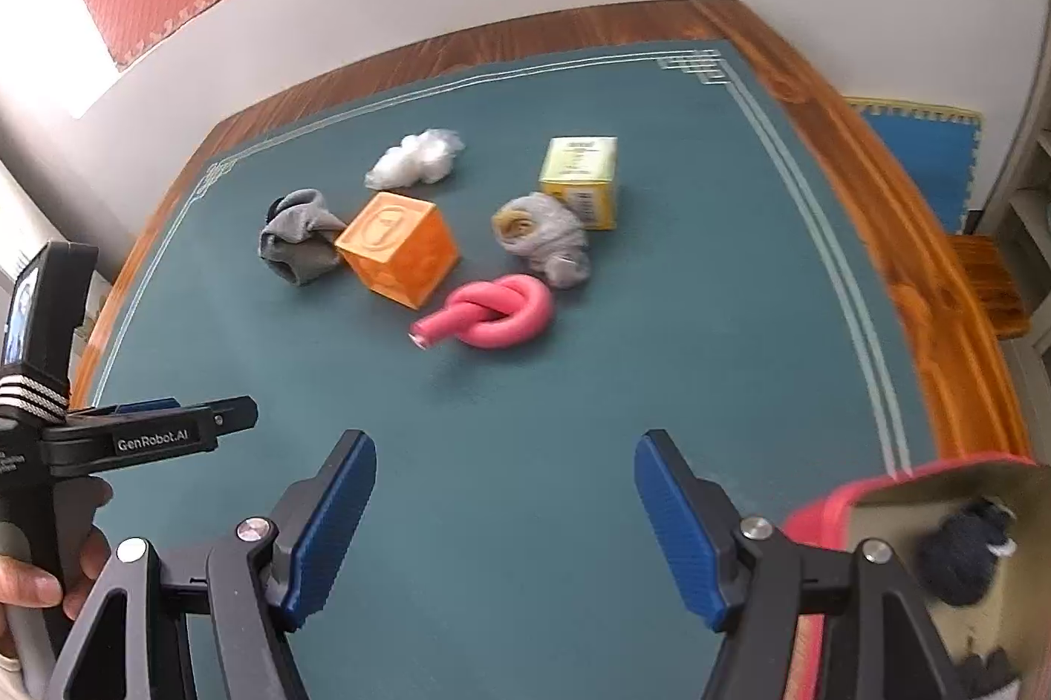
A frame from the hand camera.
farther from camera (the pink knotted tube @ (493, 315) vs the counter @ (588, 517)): pink knotted tube
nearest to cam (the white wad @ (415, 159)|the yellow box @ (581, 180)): yellow box
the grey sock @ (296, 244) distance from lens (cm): 33
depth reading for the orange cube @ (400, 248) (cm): 28
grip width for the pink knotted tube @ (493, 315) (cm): 4
